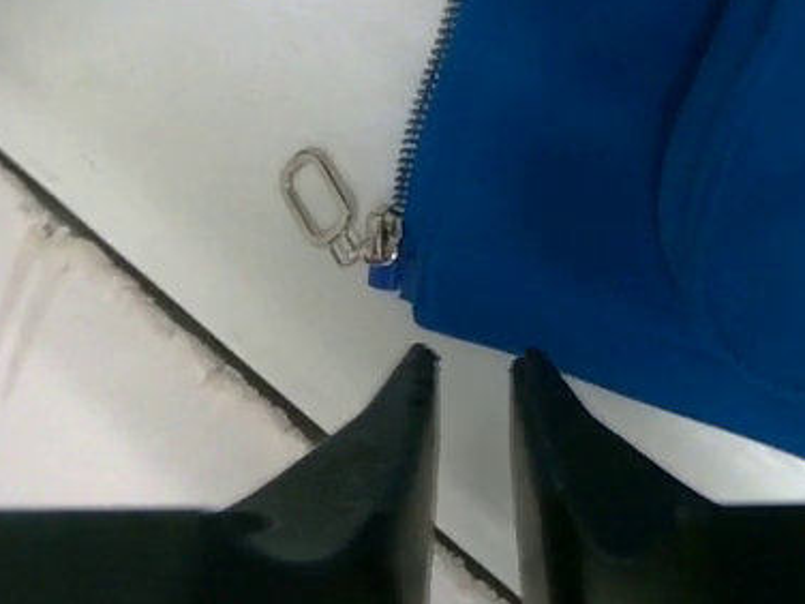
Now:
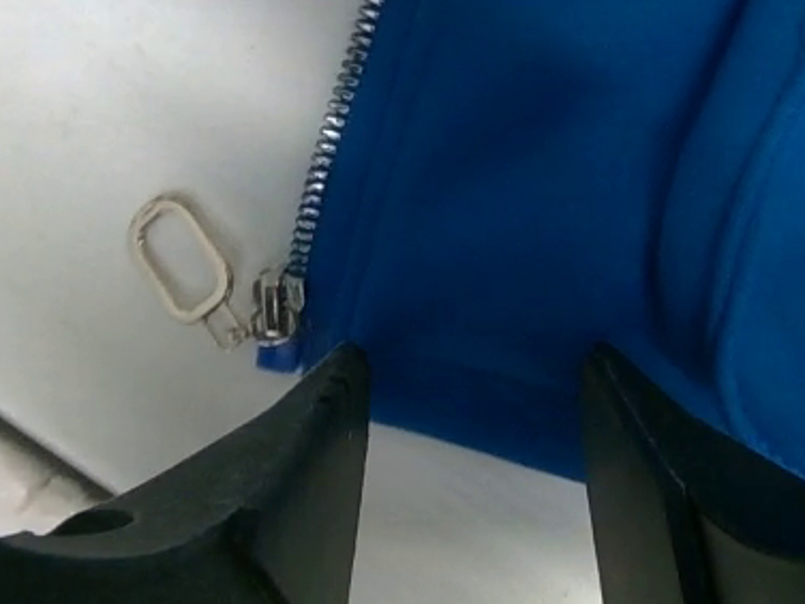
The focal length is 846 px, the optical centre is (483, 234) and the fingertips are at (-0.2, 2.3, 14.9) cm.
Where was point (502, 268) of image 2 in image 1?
[546, 213]
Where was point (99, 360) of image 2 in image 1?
[257, 274]
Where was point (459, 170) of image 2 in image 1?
[514, 138]
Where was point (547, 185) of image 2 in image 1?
[581, 148]
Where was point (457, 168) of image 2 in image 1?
[513, 136]
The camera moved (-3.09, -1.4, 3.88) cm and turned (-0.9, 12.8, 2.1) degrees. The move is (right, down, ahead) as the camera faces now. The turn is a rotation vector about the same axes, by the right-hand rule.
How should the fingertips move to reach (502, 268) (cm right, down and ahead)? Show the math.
Match in image 1: (546, 213)
Lens distortion: small
With the camera's turn undone = (546, 213) rotated by (0.9, -12.8, -2.1) degrees = (355, 201)
Disparity in x = 355 - 502 = -147 px
Pixels from centre = 355 - 483 = -128 px
Depth = (focal length × move right - pixels from centre × move ahead) / disparity = (846 × (-3.09) - (-128) × 3.88) / (-147) = (-2614.14 - (-496.64)) / (-147) = -2117.5 / (-147) = 14.4 cm
Right of the camera = (x - centre x) × depth / focal length = (502 - 483) × 14.4 / 846 = 0.3 cm
Down from the camera = (y - centre y) × depth / focal length = (268 - 234) × 14.4 / 846 = 0.6 cm
From the fingertips = (right, down, depth) - fingertips = (0.3, 0.6, 14.4) - (-0.2, 2.3, 14.9) = (0.5, -1.7, -0.5) cm
Would closing now pinch that exact spot? maybe
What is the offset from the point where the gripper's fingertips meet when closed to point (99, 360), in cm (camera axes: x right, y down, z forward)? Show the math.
Match in image 1: (257, 274)
Lens distortion: small
With the camera's turn undone = (257, 274) rotated by (0.9, -12.8, -2.1) degrees = (40, 276)
Disparity in y = 276 - 360 = -84 px
Pixels from centre = 276 - 234 = 42 px
Depth = (focal length × move down - pixels from centre × move ahead) / disparity = (846 × (-1.4) - 42 × 3.88) / (-84) = (-1184.4 - 162.96) / (-84) = -1347.36 / (-84) = 16.0 cm
Right of the camera = (x - centre x) × depth / focal length = (99 - 483) × 16.0 / 846 = -7.3 cm
Down from the camera = (y - centre y) × depth / focal length = (360 - 234) × 16.0 / 846 = 2.4 cm
From the fingertips = (right, down, depth) - fingertips = (-7.3, 2.4, 16.0) - (-0.2, 2.3, 14.9) = (-7.1, 0.1, 1.1) cm
Would closing now pinch that exact spot? no
